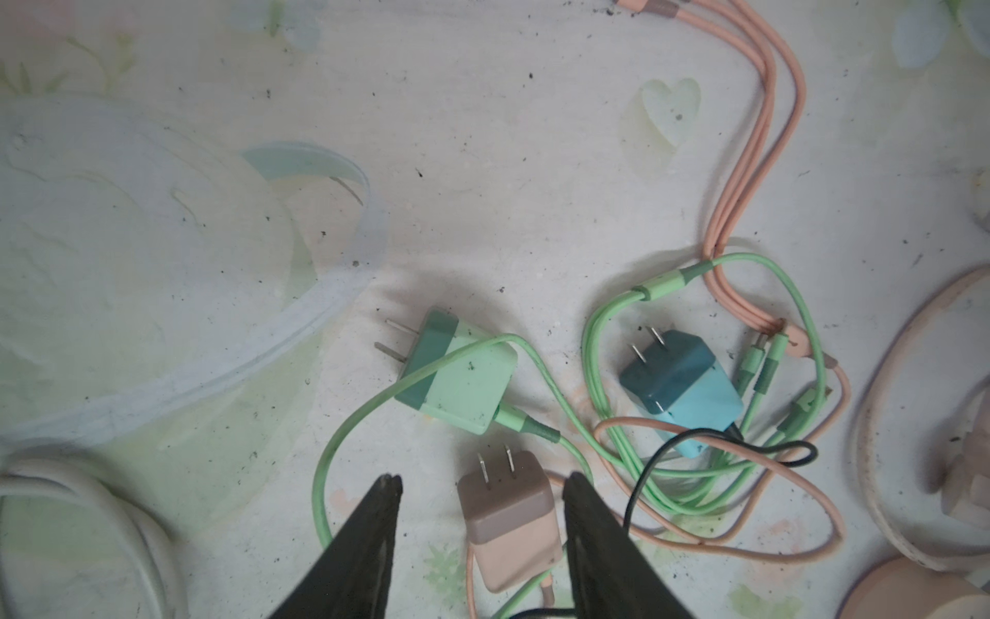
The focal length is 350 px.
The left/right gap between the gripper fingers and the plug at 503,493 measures 1.1 cm right.
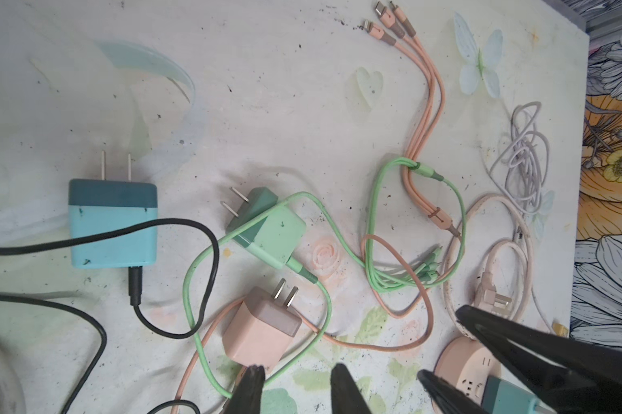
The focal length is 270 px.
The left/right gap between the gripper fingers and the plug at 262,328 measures 2.2 cm left.
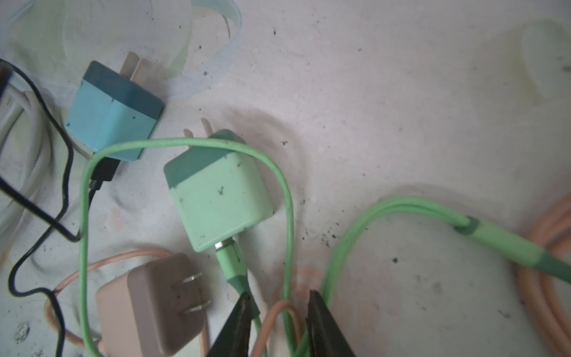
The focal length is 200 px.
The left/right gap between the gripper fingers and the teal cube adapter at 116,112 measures 9.3 cm left.
